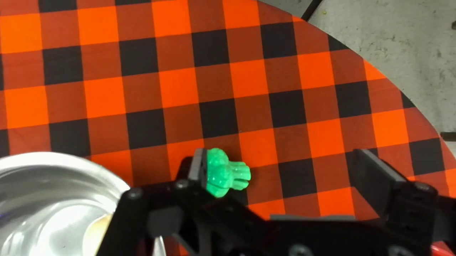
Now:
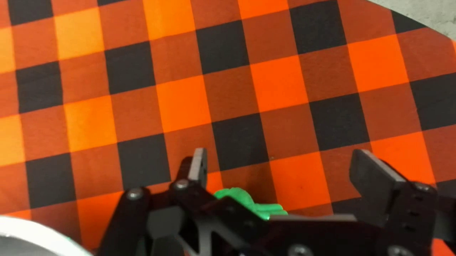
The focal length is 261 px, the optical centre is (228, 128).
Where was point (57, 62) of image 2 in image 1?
[79, 46]
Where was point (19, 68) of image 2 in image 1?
[45, 48]
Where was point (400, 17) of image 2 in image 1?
[333, 40]
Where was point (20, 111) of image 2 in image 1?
[45, 83]
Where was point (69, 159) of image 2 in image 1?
[86, 123]
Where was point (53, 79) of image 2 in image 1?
[75, 60]
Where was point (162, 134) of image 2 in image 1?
[161, 109]
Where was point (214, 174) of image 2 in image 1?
[198, 140]
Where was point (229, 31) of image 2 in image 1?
[216, 36]
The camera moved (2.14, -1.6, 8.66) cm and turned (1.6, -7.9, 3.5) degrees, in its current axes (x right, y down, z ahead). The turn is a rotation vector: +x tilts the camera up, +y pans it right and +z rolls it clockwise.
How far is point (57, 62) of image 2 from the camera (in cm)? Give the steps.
Same point in image 1: (79, 46)
Lens distortion: small
Without the rotation = (79, 46) rotated by (-1.6, 7.9, -3.5) degrees = (120, 67)
Shift in x = 120 − 57 = 63 px
Pixels from centre = 120 − 228 = -108 px
Depth = (focal length × move right − pixels from centre × move ahead) / shift = (261 × 2.14 − (-108) × 8.66) / 63 = (558.54 − (-935.28)) / 63 = 1493.82 / 63 = 23.7 cm
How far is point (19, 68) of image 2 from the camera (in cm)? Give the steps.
Same point in image 1: (45, 48)
Lens distortion: small
Without the rotation = (45, 48) rotated by (-1.6, 7.9, -3.5) degrees = (91, 71)
Shift in x = 91 − 19 = 72 px
Pixels from centre = 91 − 228 = -137 px
Depth = (focal length × move right − pixels from centre × move ahead) / shift = (261 × 2.14 − (-137) × 8.66) / 72 = (558.54 − (-1186.42)) / 72 = 1744.96 / 72 = 24.2 cm
